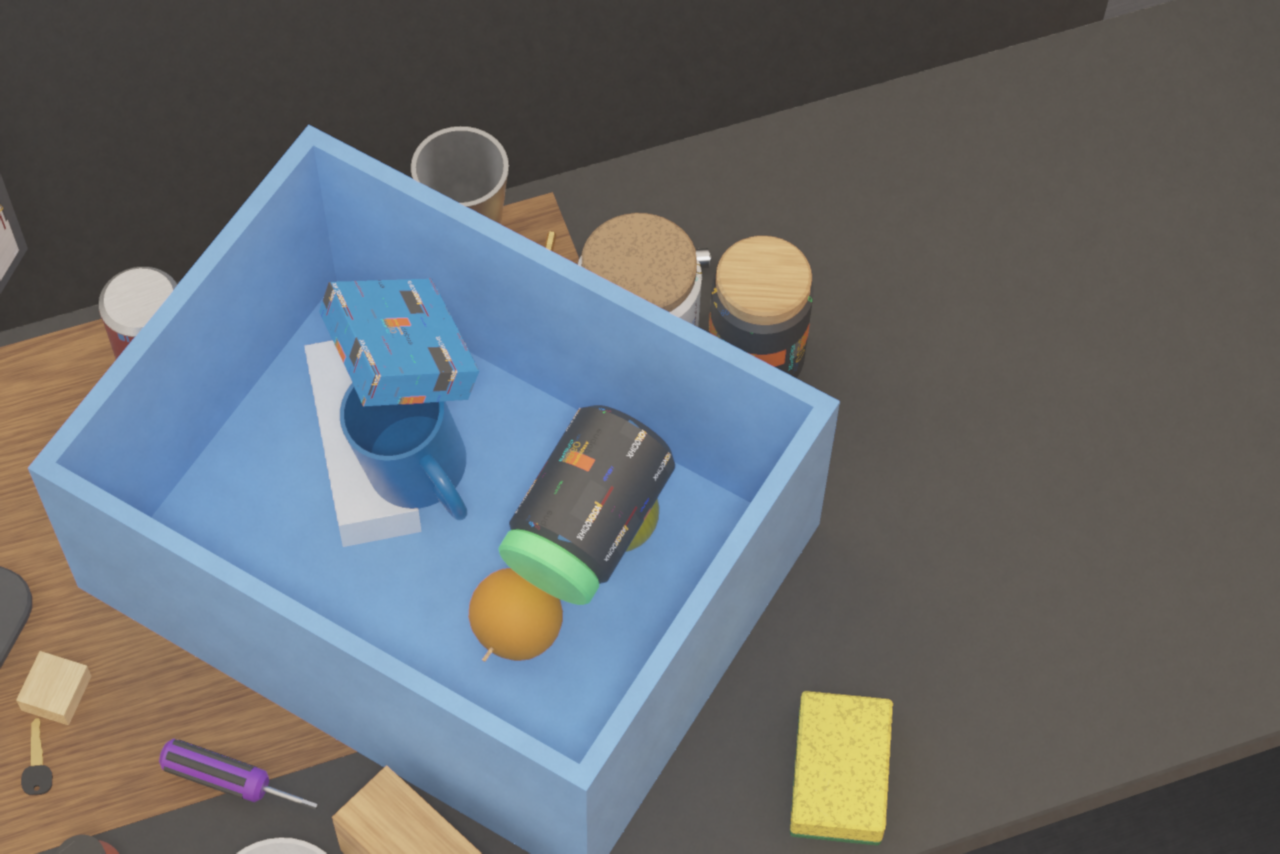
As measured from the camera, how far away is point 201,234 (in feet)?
7.45

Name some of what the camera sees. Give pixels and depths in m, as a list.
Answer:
- jar (764,301): 1.687 m
- box (398,341): 1.600 m

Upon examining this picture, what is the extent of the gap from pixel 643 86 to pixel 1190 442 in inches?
28.96

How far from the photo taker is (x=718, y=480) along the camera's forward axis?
1734 mm

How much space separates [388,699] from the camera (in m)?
1.52

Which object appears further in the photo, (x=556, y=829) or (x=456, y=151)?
(x=456, y=151)

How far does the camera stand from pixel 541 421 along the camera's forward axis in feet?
5.78

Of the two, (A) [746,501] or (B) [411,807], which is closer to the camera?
(B) [411,807]

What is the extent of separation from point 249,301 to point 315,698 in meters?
0.28

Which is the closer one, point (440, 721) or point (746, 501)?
point (440, 721)

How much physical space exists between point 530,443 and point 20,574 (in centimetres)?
35.4

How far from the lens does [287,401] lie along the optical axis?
5.798ft

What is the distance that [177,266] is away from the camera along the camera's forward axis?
229.9 centimetres

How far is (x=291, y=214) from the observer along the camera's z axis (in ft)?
5.55

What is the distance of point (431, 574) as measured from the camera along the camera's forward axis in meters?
1.71

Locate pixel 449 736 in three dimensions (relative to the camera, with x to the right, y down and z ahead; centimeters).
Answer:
(-11.3, 18.4, 151.5)

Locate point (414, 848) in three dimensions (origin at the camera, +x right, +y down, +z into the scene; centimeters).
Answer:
(-13.8, 25.7, 155.3)

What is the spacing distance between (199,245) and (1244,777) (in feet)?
3.54
